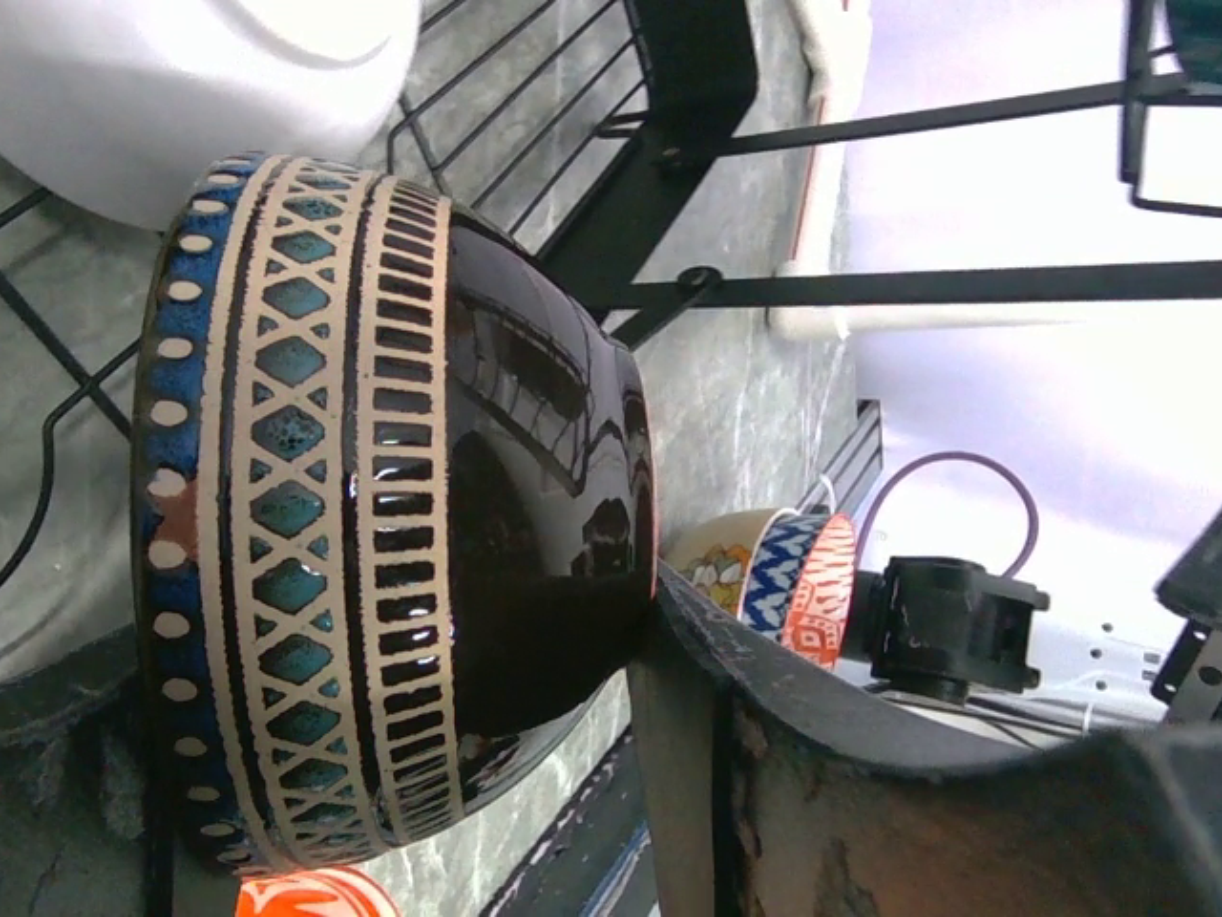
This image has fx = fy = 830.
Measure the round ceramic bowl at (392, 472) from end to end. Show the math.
Real span ≈ 8.7 cm
Edges: (376, 174), (409, 842)
Apparent span = √((409 − 376)² + (842 − 174)²) = 669 px
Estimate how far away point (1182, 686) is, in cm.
24.6
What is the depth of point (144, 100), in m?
0.141
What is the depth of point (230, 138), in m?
0.153
